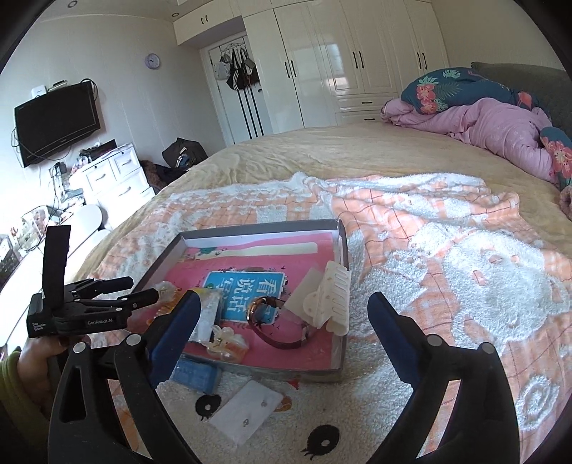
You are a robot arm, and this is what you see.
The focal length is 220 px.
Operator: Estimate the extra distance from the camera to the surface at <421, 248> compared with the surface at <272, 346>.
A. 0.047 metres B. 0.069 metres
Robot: B. 0.069 metres
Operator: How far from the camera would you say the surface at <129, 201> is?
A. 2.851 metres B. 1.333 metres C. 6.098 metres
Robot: B. 1.333 metres
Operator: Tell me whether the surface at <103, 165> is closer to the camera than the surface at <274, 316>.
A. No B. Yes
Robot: A. No
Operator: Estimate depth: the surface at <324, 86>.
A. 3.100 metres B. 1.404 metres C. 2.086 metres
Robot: C. 2.086 metres
